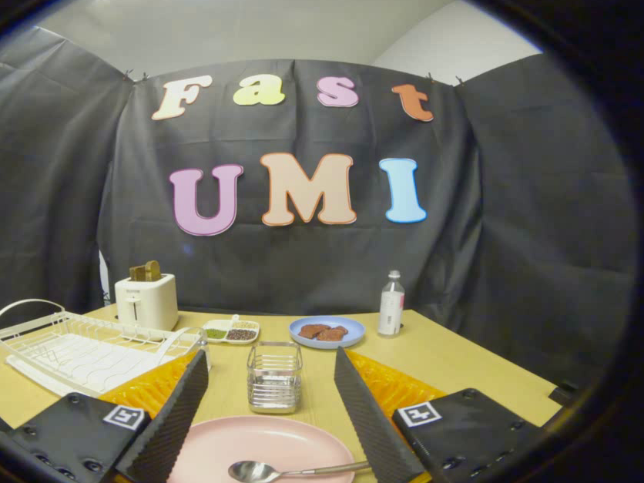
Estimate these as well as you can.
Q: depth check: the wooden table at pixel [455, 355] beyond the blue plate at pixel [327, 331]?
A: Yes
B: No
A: B: No
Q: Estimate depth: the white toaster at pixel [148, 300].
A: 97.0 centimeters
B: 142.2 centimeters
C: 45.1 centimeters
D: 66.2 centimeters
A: C: 45.1 centimeters
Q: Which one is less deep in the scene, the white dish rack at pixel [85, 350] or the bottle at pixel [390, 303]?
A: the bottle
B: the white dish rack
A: B: the white dish rack
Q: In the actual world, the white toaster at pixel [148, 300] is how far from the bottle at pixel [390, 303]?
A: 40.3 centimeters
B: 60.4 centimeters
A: B: 60.4 centimeters
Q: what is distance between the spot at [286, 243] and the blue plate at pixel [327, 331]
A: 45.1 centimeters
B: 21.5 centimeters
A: A: 45.1 centimeters
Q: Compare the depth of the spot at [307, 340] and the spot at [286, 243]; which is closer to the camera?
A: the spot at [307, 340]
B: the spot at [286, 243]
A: A: the spot at [307, 340]
